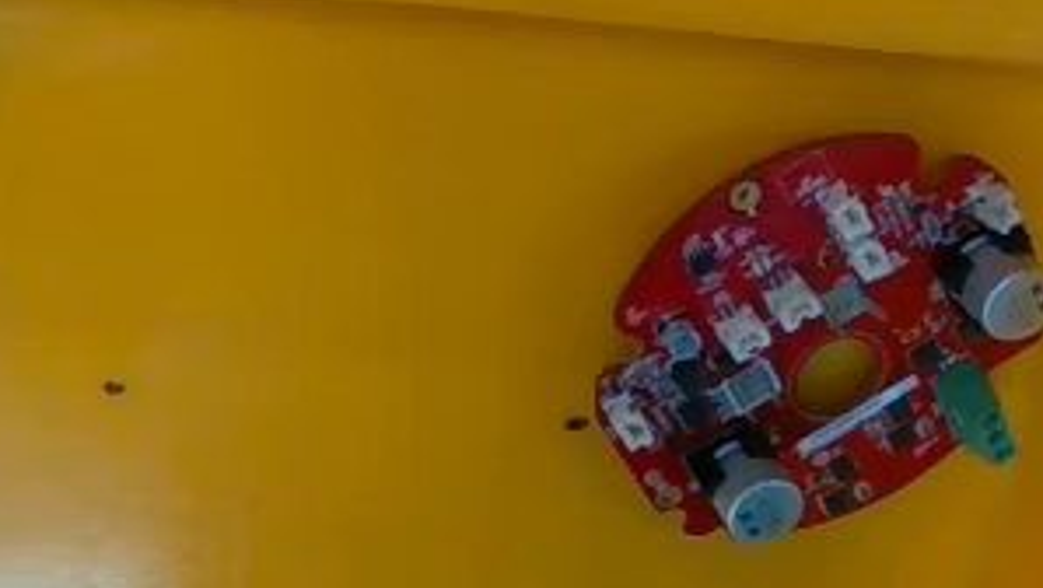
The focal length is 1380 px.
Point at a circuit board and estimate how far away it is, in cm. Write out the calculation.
Location: (733, 327)
Edges: (599, 408), (1032, 257)
Size in pixels = sqrt((1032 - 599)**2 + (408 - 257)**2) = 459 px
Actual size ~ 8.7 cm
Depth = focal length * actual size / size in pixels = 1380 * 8.7 / 459 = 26.2 cm
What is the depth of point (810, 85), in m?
0.27
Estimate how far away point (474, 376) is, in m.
0.28
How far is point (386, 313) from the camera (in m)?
0.27
